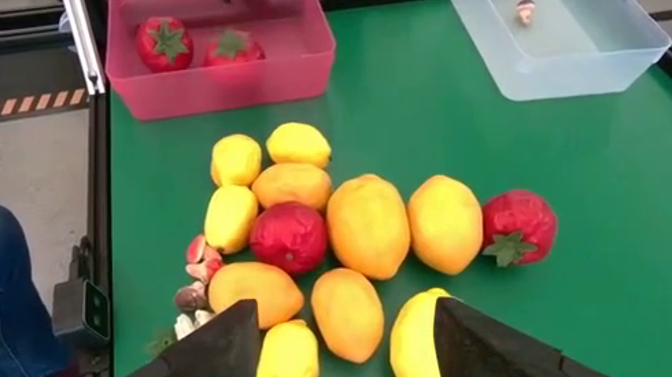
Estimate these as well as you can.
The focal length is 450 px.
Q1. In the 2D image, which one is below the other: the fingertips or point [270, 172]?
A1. the fingertips

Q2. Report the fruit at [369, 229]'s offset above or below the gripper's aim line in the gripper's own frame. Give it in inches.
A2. down by 2.8 inches

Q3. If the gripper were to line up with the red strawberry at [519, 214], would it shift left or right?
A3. right

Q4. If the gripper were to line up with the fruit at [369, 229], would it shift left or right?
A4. right

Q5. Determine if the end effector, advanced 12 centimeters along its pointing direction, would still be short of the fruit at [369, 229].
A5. yes

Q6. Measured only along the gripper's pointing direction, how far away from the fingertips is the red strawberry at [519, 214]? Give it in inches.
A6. 11.6 inches

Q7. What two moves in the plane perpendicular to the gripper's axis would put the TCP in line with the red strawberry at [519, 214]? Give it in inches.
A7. right by 7.1 inches / down by 2.5 inches

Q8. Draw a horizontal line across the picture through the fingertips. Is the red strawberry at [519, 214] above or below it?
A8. above

